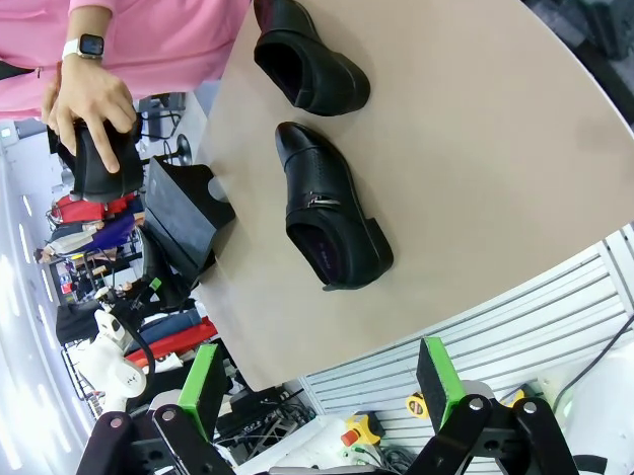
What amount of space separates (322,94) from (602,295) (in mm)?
450

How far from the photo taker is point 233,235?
0.857m

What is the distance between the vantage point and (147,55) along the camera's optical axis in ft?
1.873

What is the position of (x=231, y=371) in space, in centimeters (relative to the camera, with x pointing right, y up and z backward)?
(-49.3, -77.3, -200.4)

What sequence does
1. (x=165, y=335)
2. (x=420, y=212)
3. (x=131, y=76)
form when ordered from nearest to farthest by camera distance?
(x=420, y=212) → (x=131, y=76) → (x=165, y=335)

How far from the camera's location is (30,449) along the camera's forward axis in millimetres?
2610

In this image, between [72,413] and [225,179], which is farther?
[72,413]

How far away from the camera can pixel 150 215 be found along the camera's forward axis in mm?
963

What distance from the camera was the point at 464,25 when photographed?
0.315 m

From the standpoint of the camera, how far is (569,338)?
44.3 cm

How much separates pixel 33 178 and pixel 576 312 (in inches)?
248.08

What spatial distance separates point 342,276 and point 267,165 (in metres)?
0.299

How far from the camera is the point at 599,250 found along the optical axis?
1.263 feet

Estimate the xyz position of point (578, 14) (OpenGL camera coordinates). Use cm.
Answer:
(60.7, 52.1, -58.0)

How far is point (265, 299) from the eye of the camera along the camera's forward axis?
0.837 m

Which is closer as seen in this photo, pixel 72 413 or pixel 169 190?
pixel 169 190

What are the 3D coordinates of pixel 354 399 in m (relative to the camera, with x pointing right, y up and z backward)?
(0.104, -0.445, -0.945)

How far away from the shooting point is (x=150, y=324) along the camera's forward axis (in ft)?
6.206

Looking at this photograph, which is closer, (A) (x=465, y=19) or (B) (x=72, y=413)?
(A) (x=465, y=19)

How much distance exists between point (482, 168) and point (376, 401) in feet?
2.316

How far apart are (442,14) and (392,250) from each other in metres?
0.308

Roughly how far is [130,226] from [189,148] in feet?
5.952

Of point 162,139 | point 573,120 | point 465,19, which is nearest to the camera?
point 573,120
